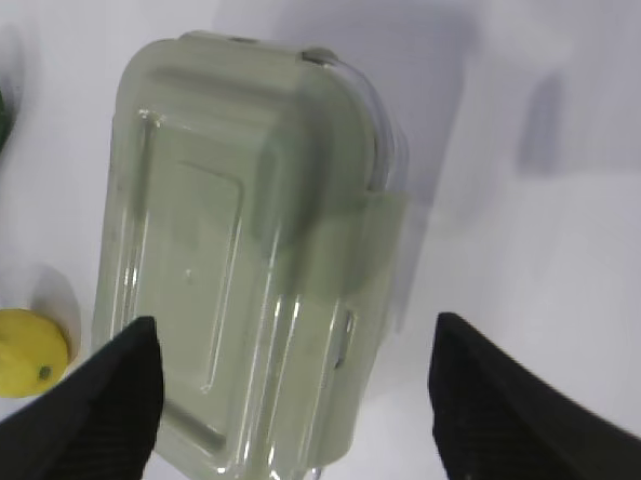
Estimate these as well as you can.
Does the box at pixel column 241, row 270 lie left or right of the jaws?
Answer: Left!
